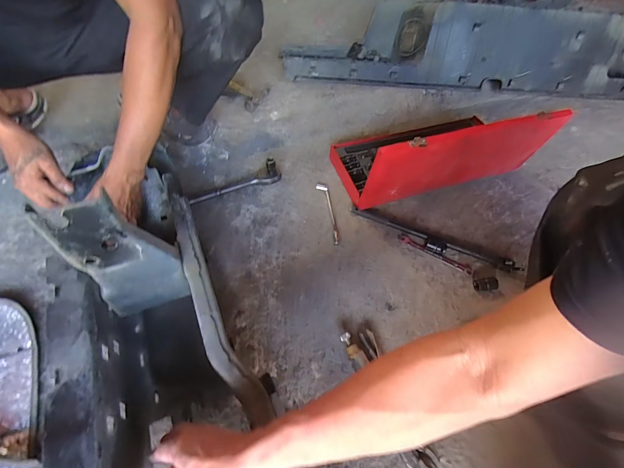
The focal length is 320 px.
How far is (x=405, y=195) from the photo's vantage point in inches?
29.48

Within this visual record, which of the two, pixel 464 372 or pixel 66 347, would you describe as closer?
pixel 464 372

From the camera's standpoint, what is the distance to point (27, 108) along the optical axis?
0.73 metres

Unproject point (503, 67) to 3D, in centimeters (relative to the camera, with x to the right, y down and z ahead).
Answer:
(59.2, -51.6, 99.0)

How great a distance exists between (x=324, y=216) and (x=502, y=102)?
77.3 centimetres

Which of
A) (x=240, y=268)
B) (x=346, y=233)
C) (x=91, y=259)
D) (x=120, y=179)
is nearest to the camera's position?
(x=91, y=259)

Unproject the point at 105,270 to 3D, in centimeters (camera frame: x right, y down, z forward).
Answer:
(-27.1, 4.8, 41.9)

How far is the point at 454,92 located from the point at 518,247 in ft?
1.88

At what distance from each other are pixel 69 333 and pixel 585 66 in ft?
4.80

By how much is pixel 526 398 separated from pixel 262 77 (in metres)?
0.95

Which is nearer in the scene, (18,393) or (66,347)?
(66,347)

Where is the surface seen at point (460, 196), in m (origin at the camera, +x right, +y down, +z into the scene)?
(0.361, -0.092, 0.784)

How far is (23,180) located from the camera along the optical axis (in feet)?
1.66

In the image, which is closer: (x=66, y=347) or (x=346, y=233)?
(x=66, y=347)

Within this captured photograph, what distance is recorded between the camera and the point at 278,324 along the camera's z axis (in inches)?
23.04

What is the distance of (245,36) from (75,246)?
0.40 meters

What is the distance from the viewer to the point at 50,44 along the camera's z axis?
0.55 metres

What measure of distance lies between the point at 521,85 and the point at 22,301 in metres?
1.40

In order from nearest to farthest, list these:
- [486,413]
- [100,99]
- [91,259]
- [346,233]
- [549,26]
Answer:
[486,413] < [91,259] < [346,233] < [100,99] < [549,26]

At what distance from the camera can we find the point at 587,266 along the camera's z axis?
0.22 meters

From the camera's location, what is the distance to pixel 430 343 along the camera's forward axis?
0.31 metres

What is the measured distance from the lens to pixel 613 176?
0.857 ft

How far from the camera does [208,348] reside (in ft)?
1.39
